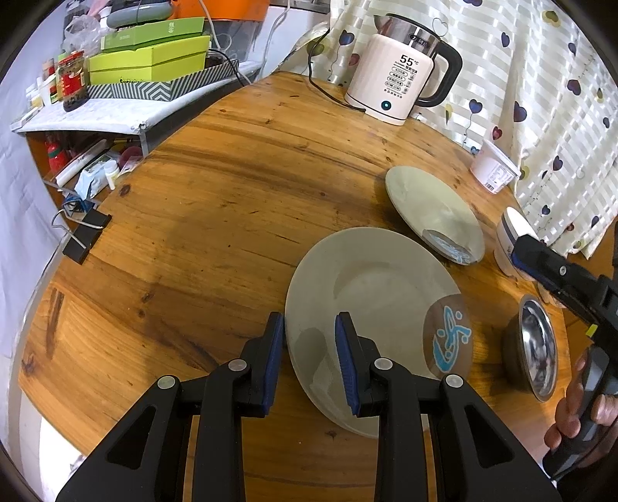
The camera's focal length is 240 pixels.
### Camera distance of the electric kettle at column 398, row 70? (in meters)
Roughly 0.313 meters.

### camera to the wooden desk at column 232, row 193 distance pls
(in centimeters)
Approximately 19.5 centimeters.

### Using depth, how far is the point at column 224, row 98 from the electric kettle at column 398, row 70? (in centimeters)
~31.8 centimeters

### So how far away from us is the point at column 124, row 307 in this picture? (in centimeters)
Looks like 12.1 centimeters.

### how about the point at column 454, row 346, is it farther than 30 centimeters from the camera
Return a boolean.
false

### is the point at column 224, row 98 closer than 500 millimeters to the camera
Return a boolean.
true

